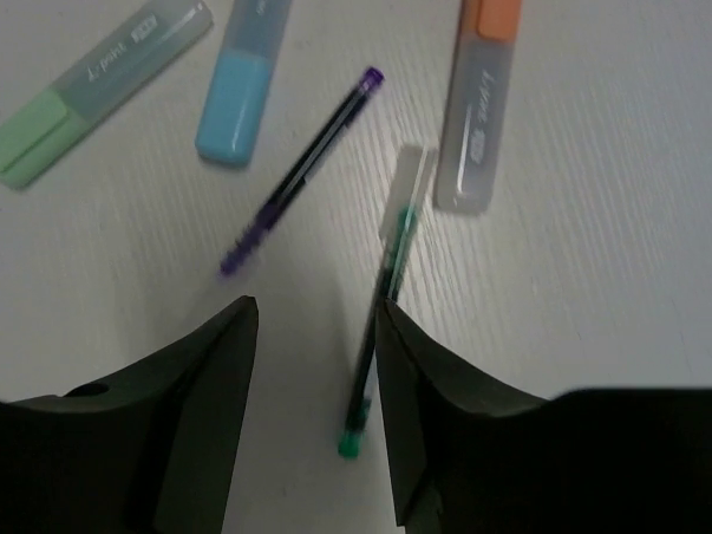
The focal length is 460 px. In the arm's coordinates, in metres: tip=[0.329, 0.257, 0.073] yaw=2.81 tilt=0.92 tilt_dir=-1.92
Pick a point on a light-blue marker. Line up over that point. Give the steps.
Light-blue marker: pixel (235, 102)
Going straight down, the gripper lands at: (317, 298)
Error right in the picture ~ -0.036 m
Error up in the picture ~ 0.082 m
Picture right, in the arm's axes = (cos(yaw), sin(yaw)) = (cos(2.81), sin(2.81)) = (-0.946, 0.326)
Picture up, in the arm's axes = (-sin(yaw), cos(yaw)) = (-0.326, -0.946)
Move = error right * picture right + error up * picture up = -0.036 * (-0.946, 0.326) + 0.082 * (-0.326, -0.946) = (0.007, -0.089) m
New position = tip + move = (0.329, 0.257) + (0.007, -0.089) = (0.336, 0.168) m
Distance to move = sqrt(0.007**2 + (-0.089)**2) = 0.089 m
Lined up already (within 0.02 m)? 0.089 >= 0.02, so no
